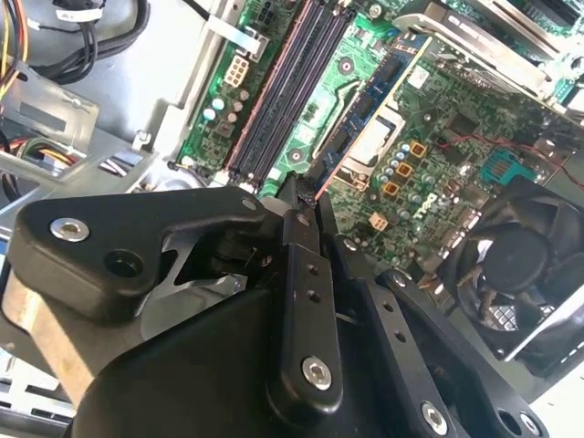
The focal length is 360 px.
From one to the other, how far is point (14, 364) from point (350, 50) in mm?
271

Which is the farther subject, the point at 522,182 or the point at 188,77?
the point at 188,77

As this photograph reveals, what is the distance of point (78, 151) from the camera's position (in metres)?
0.232

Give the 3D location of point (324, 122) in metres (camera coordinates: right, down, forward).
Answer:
(0.025, -0.073, 0.275)

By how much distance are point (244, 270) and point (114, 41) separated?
223mm

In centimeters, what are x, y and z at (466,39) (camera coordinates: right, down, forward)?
(9.4, -9.6, 19.2)

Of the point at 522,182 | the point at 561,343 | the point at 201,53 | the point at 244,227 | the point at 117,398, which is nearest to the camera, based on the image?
the point at 117,398

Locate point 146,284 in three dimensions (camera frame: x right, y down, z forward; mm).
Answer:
(-28, 13, 69)

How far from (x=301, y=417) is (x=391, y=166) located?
25.7cm

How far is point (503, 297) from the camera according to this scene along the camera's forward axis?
0.718 ft

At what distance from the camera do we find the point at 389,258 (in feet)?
1.092

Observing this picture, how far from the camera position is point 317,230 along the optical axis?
12.7 cm

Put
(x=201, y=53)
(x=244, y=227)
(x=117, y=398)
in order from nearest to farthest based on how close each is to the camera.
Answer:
(x=117, y=398), (x=244, y=227), (x=201, y=53)

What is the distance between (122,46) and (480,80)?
0.797 ft

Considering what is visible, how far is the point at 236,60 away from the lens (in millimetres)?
245

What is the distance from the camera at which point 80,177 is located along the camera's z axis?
0.679 feet

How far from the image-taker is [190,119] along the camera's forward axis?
0.907ft

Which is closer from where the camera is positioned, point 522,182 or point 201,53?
point 522,182

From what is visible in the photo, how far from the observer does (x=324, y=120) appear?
0.275 meters

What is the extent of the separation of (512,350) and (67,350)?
8.48 inches

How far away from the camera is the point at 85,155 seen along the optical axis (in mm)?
233

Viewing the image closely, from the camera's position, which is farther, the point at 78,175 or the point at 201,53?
the point at 201,53

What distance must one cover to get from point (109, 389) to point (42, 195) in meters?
0.161
